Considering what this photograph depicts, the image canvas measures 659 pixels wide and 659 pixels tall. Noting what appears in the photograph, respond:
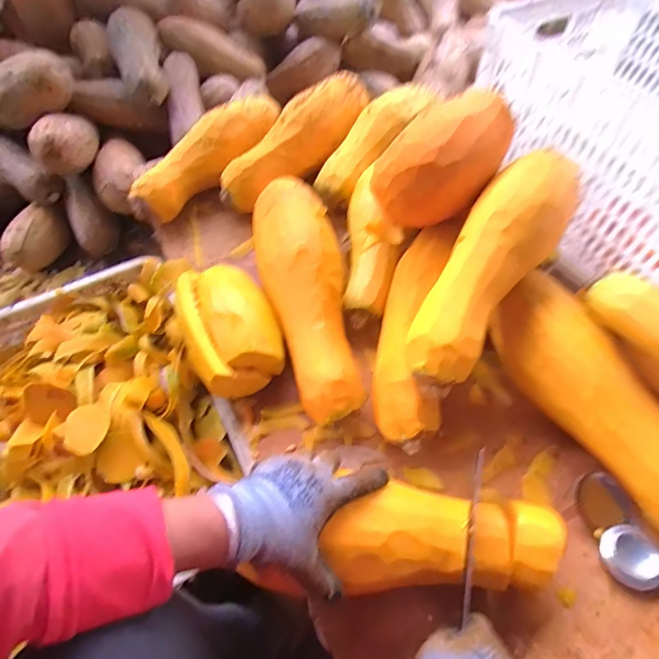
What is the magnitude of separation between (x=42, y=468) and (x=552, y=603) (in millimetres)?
659

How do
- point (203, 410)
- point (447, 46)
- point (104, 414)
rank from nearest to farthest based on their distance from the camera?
point (104, 414) → point (203, 410) → point (447, 46)

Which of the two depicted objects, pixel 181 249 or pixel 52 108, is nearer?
pixel 181 249

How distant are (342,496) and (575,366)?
1.066 ft

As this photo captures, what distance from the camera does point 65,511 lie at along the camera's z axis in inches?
12.16

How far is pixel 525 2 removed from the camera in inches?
27.05

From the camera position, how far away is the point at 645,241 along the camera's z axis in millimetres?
602

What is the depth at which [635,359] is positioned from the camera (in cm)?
50.5

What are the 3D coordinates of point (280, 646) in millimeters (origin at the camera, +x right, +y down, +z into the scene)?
(-72, 466, 637)

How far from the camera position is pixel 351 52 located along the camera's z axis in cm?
124.0

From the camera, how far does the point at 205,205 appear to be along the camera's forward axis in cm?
83.8

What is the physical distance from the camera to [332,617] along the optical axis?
0.483 meters

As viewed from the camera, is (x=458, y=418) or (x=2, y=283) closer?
(x=458, y=418)

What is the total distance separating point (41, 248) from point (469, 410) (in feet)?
3.574

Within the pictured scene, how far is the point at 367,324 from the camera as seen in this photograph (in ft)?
2.140

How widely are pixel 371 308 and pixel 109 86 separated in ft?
3.138

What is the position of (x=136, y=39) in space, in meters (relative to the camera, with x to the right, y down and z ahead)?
(-0.463, -0.698, 1.039)

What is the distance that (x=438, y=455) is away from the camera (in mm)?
573

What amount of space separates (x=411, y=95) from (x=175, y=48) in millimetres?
667

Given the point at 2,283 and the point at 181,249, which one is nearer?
the point at 181,249

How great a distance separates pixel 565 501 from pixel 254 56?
1213mm

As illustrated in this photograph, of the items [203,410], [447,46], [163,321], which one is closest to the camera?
[203,410]

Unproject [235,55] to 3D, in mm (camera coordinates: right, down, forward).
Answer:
(-247, -716, 1131)
